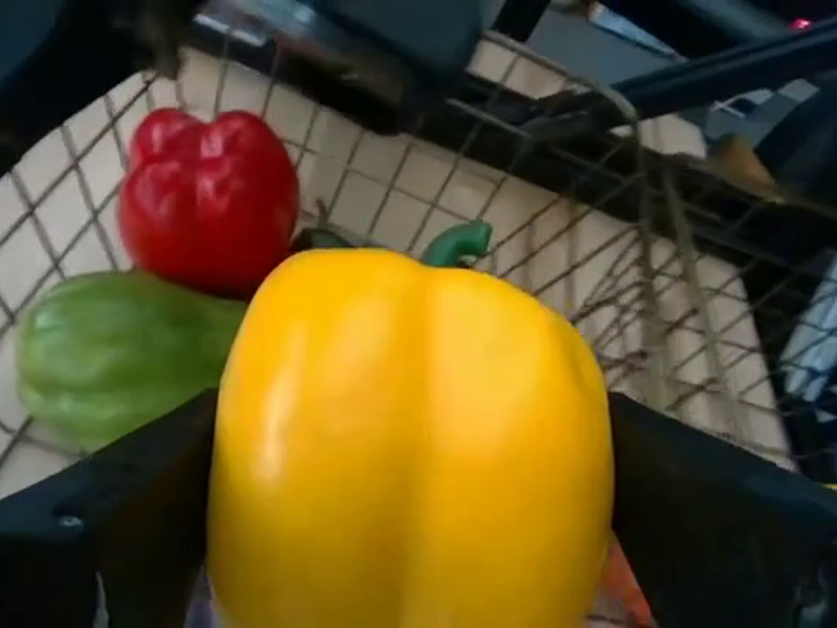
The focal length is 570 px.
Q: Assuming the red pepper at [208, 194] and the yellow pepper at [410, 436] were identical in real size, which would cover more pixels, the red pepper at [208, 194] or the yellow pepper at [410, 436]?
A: the yellow pepper
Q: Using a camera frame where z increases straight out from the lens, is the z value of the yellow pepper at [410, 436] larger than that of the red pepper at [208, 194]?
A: no
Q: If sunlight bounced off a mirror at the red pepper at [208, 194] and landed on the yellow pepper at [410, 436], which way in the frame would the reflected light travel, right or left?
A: right
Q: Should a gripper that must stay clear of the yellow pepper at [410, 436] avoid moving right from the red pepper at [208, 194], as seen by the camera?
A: yes
